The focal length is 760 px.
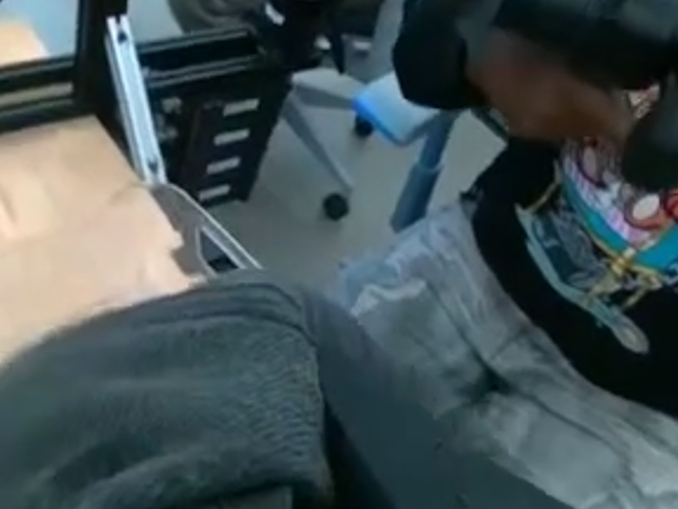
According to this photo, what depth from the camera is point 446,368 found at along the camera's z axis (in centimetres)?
95.9

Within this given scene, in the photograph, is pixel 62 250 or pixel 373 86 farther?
pixel 373 86

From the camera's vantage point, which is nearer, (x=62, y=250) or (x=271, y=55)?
(x=62, y=250)

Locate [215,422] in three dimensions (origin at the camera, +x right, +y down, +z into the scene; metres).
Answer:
(-0.013, 0.017, 0.076)

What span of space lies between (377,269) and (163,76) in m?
0.411

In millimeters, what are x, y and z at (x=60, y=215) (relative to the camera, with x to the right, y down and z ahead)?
(-236, -33, 617)

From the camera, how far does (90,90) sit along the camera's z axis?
2.289ft

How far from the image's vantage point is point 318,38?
33.63 inches

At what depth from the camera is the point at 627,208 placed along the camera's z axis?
770 millimetres

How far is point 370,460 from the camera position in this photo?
0.233 ft

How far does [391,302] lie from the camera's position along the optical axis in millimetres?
994

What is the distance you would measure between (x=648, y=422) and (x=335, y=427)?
0.862 metres

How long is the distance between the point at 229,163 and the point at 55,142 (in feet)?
0.853

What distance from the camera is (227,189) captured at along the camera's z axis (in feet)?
3.057

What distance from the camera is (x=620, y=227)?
0.780 m

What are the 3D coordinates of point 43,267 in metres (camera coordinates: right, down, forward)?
(-0.233, 0.011, 0.574)

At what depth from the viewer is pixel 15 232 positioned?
1.932 feet

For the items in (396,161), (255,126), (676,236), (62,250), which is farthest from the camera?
(396,161)

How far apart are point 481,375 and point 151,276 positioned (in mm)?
478

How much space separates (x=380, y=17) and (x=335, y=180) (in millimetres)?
602

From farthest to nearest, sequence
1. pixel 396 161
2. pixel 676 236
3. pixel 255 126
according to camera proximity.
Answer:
pixel 396 161
pixel 255 126
pixel 676 236

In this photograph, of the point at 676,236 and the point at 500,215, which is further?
the point at 500,215

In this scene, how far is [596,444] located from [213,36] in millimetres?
603
